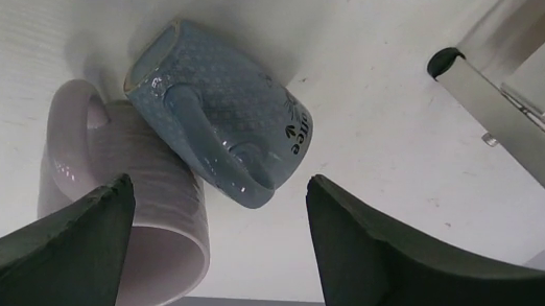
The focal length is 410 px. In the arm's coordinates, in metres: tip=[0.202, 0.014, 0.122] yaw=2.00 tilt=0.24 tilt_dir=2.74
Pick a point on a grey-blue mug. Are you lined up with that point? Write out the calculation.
Grey-blue mug: pixel (230, 120)
Going straight down, the gripper lands at: (205, 114)
Gap right in the image ≈ 0.012 m
Gap up in the image ≈ -0.010 m
Image right, in the arm's axes = (cos(yaw), sin(yaw)) = (cos(2.00), sin(2.00)) = (-0.416, 0.909)
Image up, in the arm's axes = (-sin(yaw), cos(yaw)) = (-0.909, -0.416)
Move = gap right * image right + gap up * image up = 0.012 * (-0.416, 0.909) + (-0.010) * (-0.909, -0.416) = (0.004, 0.015) m
Goal = tip + move = (0.202, 0.014) + (0.004, 0.015) = (0.206, 0.029) m
Distance to move = sqrt(0.004^2 + 0.015^2) = 0.016 m
Lined up (within 0.02 m)? 0.016 < 0.02, so yes
